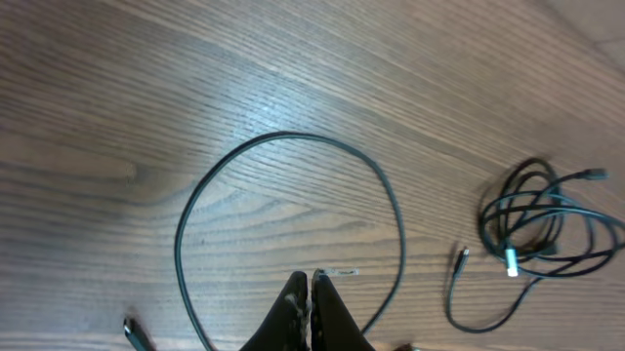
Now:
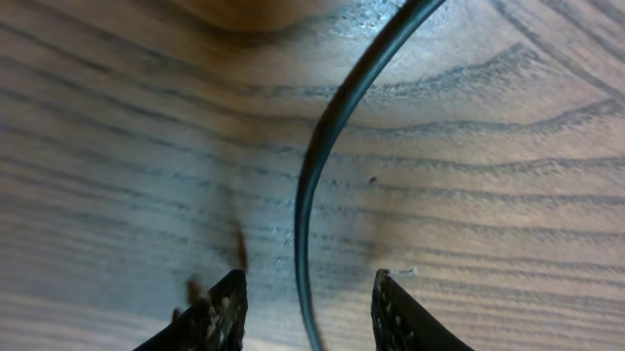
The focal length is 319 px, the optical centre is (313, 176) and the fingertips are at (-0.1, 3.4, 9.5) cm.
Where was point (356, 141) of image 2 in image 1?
[192, 228]
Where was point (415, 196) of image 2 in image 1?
[222, 245]
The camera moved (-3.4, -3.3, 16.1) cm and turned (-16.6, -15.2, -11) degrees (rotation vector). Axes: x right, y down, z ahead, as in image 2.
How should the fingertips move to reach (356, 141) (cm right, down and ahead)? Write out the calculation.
Same point in image 1: (192, 228)
Lens distortion: small
Without the rotation = (192, 228) rotated by (16.6, 15.2, 11) degrees = (283, 120)
Disparity in x = 283 - 356 = -73 px
Pixels from centre = 283 - 313 = -30 px
Depth = (focal length * move right - pixels from centre * move ahead) / disparity = (319 * (-3.4) - (-30) * 16.1) / (-73) = (-1084.6 - (-483)) / (-73) = -601.6 / (-73) = 8.2 cm
Right of the camera = (x - centre x) * depth / focal length = (356 - 313) * 8.2 / 319 = 1.1 cm
Down from the camera = (y - centre y) * depth / focal length = (141 - 176) * 8.2 / 319 = -0.9 cm
Offset = (right, down, depth) - fingertips = (1.1, -0.9, 8.2) - (-0.1, 3.4, 9.5) = (1.2, -4.3, -1.3) cm
Is that point where the fingertips would close? no
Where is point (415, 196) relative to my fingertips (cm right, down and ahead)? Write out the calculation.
Same point in image 1: (222, 245)
Lens distortion: small
Without the rotation = (222, 245) rotated by (16.6, 15.2, 11) degrees = (308, 141)
Disparity in x = 308 - 415 = -107 px
Pixels from centre = 308 - 313 = -5 px
Depth = (focal length * move right - pixels from centre * move ahead) / disparity = (319 * (-3.4) - (-5) * 16.1) / (-107) = (-1084.6 - (-80.5)) / (-107) = -1004.1 / (-107) = 9.4 cm
Right of the camera = (x - centre x) * depth / focal length = (415 - 313) * 9.4 / 319 = 3.0 cm
Down from the camera = (y - centre y) * depth / focal length = (196 - 176) * 9.4 / 319 = 0.6 cm
Offset = (right, down, depth) - fingertips = (3.0, 0.6, 9.4) - (-0.1, 3.4, 9.5) = (3.1, -2.8, -0.1) cm
Is that point where the fingertips would close? no
